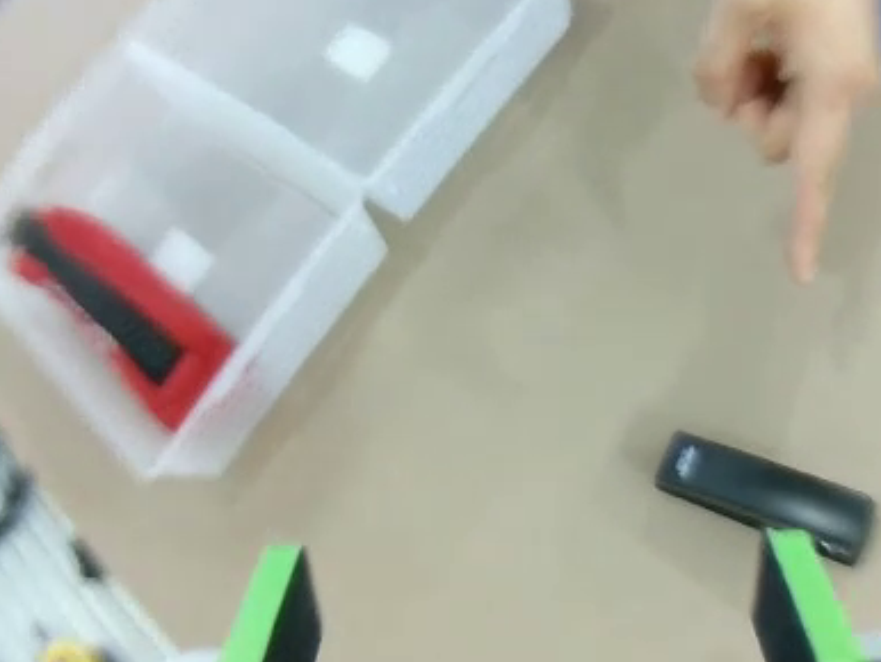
gripper opening for the black stapler seen at (761, 494):
3 cm
the black stapler seen at (761, 494) camera range:
39 cm
